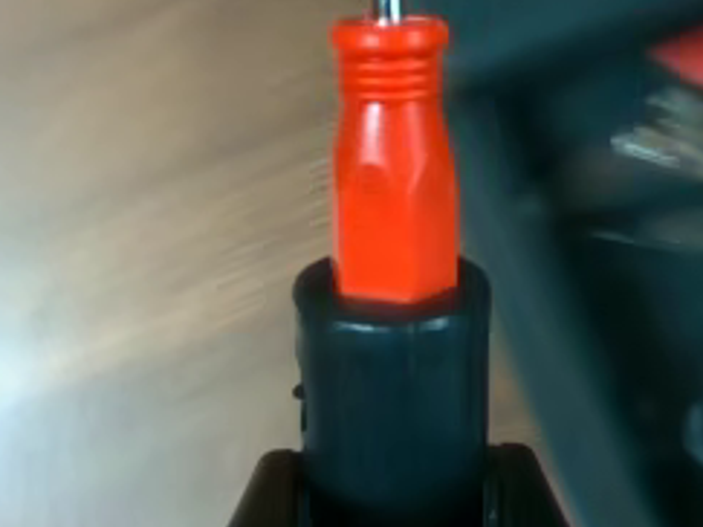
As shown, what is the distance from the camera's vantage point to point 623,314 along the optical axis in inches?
11.63

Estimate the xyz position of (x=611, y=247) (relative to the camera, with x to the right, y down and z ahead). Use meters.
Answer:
(0.082, -0.005, 0.294)

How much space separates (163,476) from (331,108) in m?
0.125

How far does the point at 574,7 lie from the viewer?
0.729ft

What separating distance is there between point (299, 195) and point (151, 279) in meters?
0.053

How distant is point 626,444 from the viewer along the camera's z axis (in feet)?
0.972

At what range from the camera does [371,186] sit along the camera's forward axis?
7.9cm

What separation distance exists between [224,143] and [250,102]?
0.015 meters

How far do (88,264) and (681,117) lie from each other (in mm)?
192

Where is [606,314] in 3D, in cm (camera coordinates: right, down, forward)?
(8.0, 1.6, 29.6)

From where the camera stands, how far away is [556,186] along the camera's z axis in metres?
0.293

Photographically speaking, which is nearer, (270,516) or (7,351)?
(270,516)

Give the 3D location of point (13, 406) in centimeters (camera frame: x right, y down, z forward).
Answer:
(-10.3, 4.3, 29.8)

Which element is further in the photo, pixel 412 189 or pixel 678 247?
pixel 678 247

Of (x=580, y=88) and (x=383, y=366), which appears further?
(x=580, y=88)

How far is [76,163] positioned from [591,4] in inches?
6.57

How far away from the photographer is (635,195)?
292 millimetres

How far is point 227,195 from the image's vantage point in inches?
11.77

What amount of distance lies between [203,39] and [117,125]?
1.53 inches

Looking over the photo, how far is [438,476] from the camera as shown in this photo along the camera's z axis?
8.3 cm

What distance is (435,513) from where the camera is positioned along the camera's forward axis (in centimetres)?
8.3
